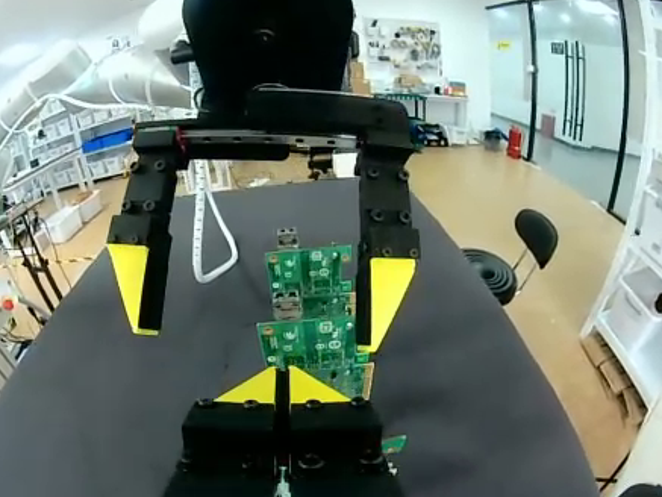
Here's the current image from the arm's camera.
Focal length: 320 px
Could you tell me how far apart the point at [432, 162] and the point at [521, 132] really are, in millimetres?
About 1640mm.

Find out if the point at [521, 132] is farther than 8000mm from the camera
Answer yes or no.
No.

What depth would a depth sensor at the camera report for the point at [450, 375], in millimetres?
About 293mm.

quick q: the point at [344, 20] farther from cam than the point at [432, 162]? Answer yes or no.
No.

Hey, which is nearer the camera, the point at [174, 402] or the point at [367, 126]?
The point at [367, 126].

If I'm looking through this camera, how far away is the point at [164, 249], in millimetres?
About 130mm.

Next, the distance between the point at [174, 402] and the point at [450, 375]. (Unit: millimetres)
About 281mm.

